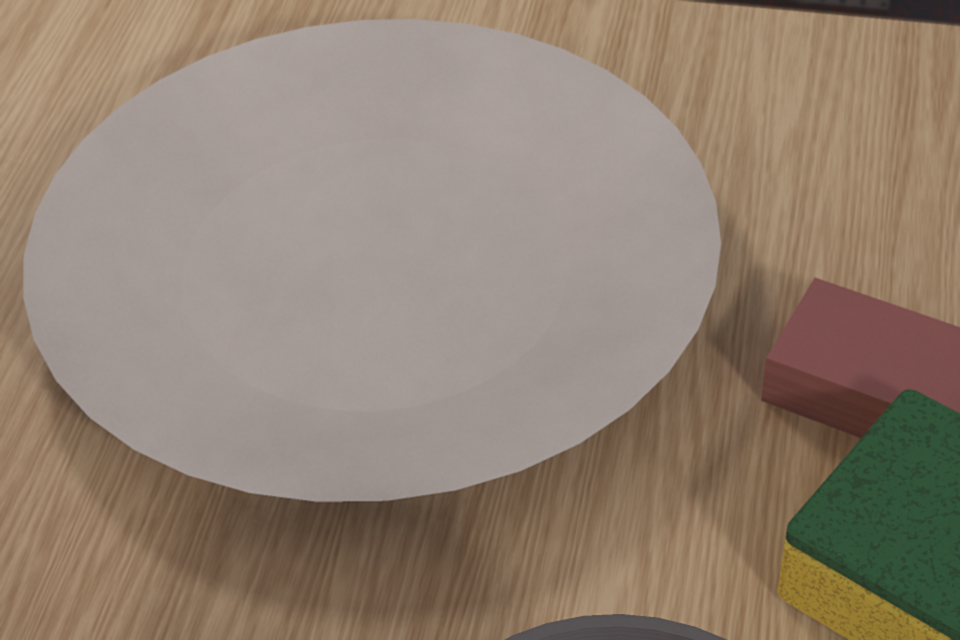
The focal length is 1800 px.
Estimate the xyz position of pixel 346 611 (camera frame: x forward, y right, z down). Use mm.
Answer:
(465, -34, 75)

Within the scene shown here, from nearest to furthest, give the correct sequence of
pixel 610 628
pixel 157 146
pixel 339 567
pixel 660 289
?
pixel 610 628 < pixel 339 567 < pixel 660 289 < pixel 157 146

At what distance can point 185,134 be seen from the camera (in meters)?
0.58

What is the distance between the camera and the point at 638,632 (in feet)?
1.18

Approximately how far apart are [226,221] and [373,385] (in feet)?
0.28

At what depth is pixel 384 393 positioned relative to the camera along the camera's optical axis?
512 mm

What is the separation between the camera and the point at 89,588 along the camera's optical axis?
1.552 ft

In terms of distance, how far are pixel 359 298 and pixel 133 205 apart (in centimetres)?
8.0

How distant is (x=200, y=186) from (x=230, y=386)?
8.6 centimetres

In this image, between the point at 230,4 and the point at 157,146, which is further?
the point at 230,4

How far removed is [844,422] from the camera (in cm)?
49.9

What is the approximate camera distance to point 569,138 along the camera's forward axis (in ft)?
1.89

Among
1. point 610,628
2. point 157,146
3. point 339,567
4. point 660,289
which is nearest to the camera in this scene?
point 610,628

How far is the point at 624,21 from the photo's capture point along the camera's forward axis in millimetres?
636

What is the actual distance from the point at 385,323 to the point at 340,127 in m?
0.09

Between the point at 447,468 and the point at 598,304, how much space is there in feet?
0.26

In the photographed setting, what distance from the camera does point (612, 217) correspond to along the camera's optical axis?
0.55m

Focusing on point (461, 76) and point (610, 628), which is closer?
point (610, 628)

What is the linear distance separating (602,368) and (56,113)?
0.733 ft

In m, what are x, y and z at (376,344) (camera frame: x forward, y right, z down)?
(0.525, -0.030, 0.007)

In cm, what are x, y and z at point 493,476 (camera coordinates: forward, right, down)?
(47.0, 0.4, 4.1)

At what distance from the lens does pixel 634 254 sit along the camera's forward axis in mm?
537
